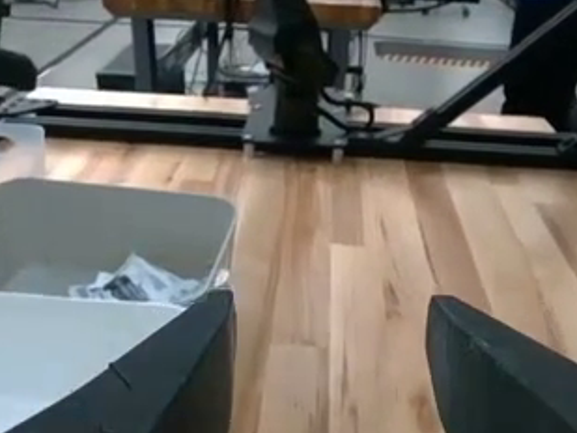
How far does the spot at <320, 153> lie from the point of view of this shot?
Approx. 73.7 cm
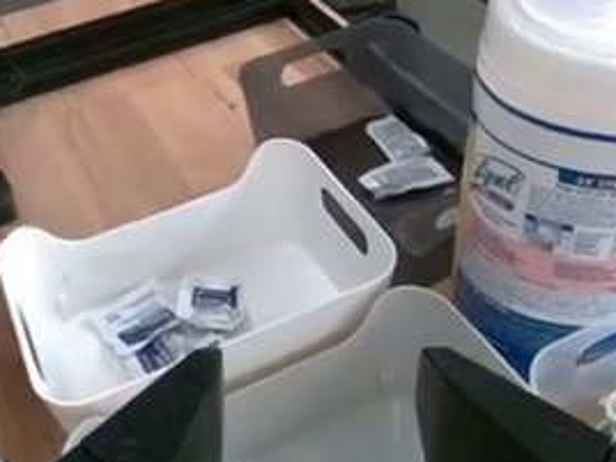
How far does the spot at <488, 322> lie from the point of view of this shot?
Approx. 38.9 cm
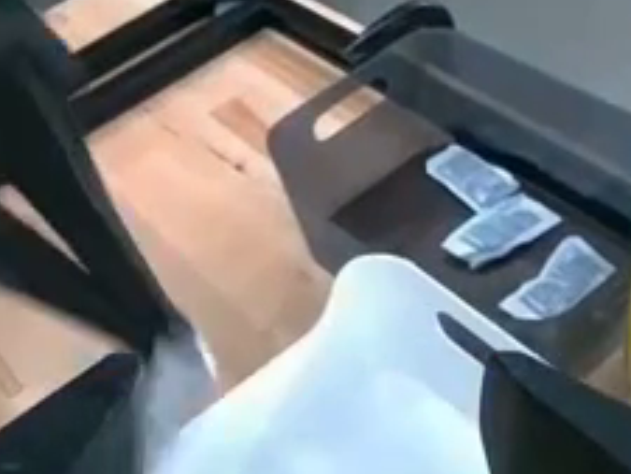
How far does the spot at <405, 284> lie from the point of view of this shot?
Approx. 42.0 cm
